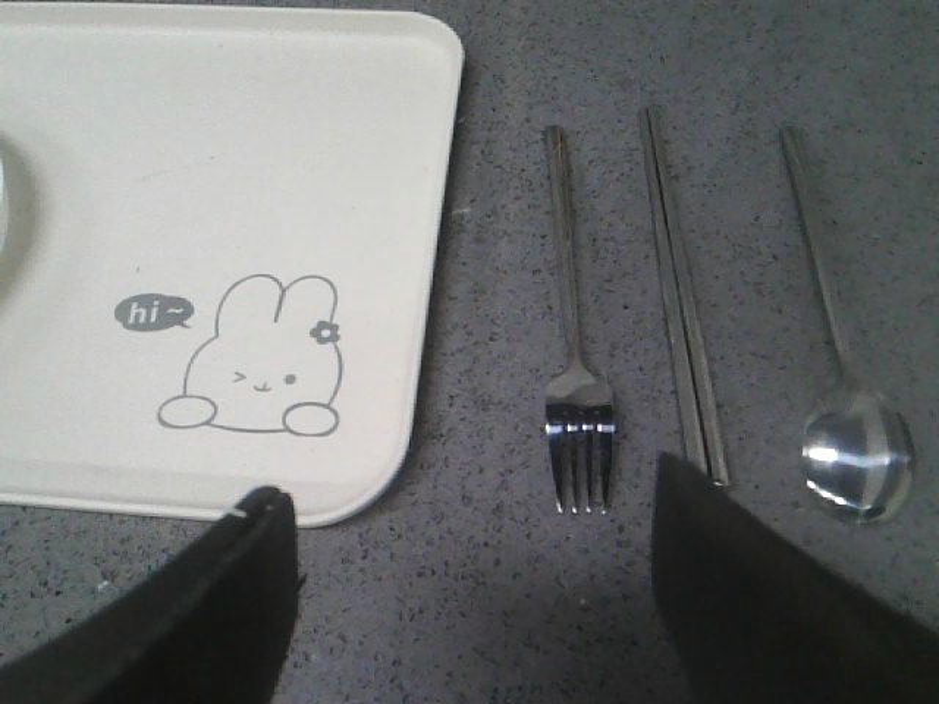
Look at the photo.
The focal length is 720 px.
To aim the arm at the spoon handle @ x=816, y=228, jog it 14 centimetres right and 1 centimetre up.
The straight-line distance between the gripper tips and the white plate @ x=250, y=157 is 27 centimetres.
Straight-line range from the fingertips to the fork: 15 centimetres.
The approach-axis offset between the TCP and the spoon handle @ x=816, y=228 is 20 centimetres.
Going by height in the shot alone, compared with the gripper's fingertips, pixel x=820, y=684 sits lower.
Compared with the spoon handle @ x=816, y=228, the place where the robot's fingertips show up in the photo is lower.
